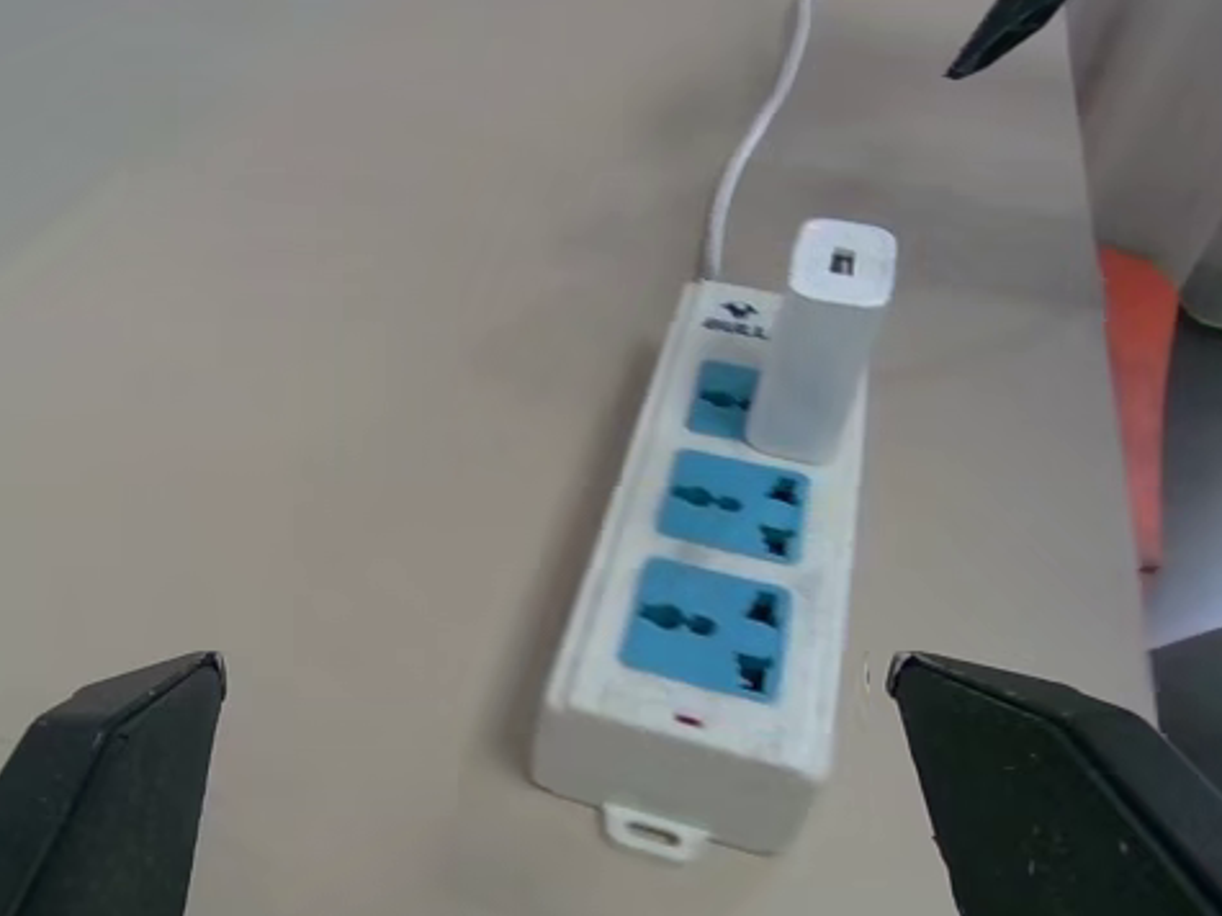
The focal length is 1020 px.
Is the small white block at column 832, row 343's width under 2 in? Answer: yes
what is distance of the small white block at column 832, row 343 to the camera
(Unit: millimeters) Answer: 224 mm
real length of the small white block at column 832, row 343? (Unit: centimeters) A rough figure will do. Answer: 6 cm
